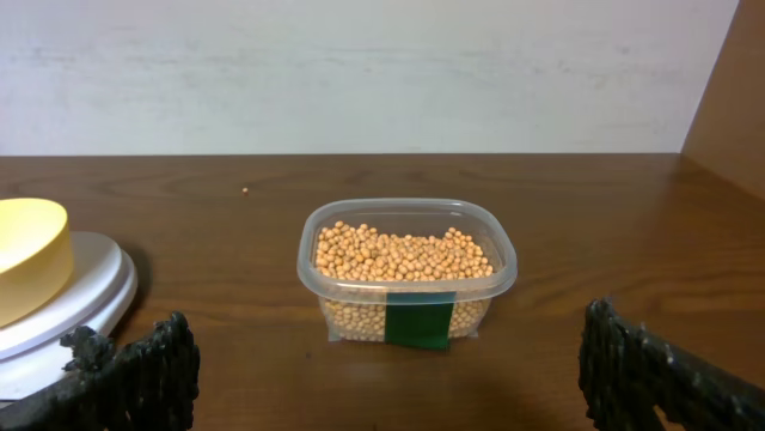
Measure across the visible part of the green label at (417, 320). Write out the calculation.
Physical span ≈ 4.6 cm
Edge pixels: (385, 320), (450, 320)
Span in the image = 450 − 385 = 65 px
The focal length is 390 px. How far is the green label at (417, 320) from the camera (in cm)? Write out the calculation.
Depth = focal length × physical span ÷ span in the image = 390 × 4.6 ÷ 65 = 27.6 cm
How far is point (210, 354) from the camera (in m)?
0.292
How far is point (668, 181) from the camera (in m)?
0.561
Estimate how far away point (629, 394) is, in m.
0.071
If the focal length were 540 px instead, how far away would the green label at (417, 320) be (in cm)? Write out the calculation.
Depth = focal length × physical span ÷ span in the image = 540 × 4.6 ÷ 65 = 38.2 cm
